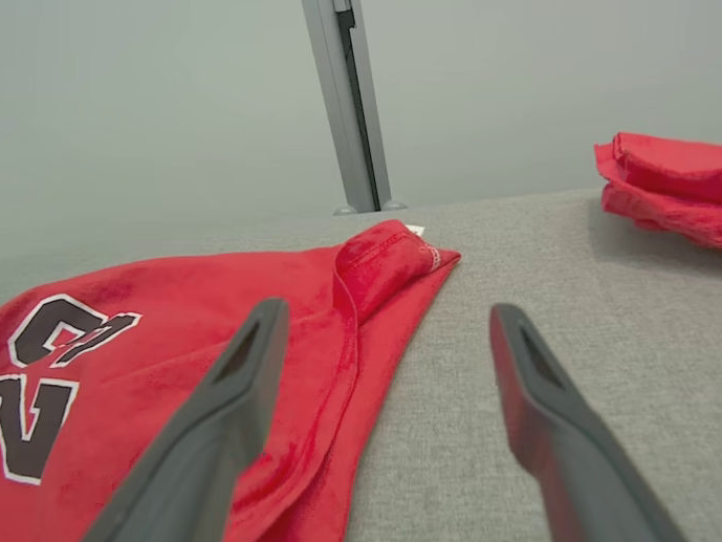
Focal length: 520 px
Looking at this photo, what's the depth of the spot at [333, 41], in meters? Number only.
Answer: 0.611
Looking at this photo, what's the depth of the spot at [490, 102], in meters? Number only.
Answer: 0.611
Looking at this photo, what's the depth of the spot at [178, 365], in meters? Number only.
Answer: 0.211
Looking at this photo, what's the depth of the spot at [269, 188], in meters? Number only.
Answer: 0.715
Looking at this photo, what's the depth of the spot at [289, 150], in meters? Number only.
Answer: 0.684
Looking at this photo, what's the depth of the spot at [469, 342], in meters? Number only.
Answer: 0.242
